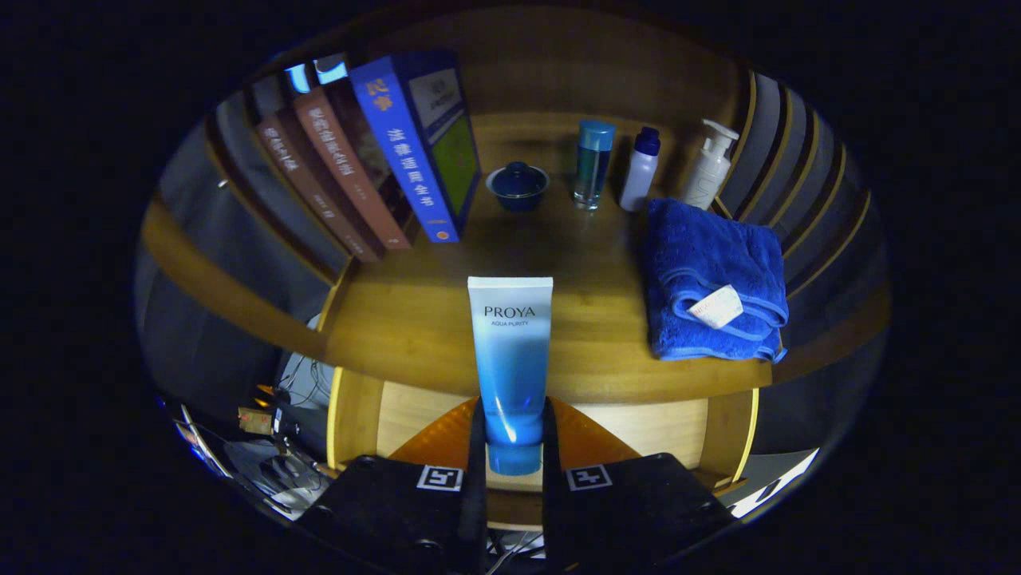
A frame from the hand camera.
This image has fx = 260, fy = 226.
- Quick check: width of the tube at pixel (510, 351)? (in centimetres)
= 3.0
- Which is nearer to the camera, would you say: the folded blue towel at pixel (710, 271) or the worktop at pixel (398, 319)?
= folded blue towel
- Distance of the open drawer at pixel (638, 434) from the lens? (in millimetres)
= 262
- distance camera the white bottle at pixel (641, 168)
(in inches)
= 9.5
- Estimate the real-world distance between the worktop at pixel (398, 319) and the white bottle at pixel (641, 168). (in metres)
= 0.338
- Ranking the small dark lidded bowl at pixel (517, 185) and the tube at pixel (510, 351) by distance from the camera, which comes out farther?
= small dark lidded bowl
